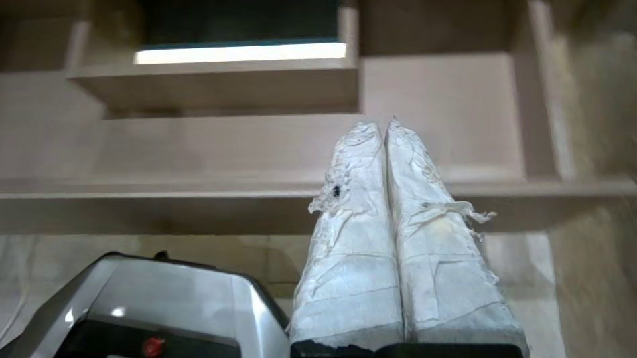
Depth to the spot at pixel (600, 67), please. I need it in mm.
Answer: Its depth is about 609 millimeters.
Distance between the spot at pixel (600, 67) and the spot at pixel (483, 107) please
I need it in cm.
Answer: Around 18 centimeters, point to point.
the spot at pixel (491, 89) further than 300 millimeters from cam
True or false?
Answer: true
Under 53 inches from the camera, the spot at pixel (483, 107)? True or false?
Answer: true
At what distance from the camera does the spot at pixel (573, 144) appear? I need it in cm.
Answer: About 71 centimeters from the camera.
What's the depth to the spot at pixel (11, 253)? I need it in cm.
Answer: It's about 98 centimeters away.
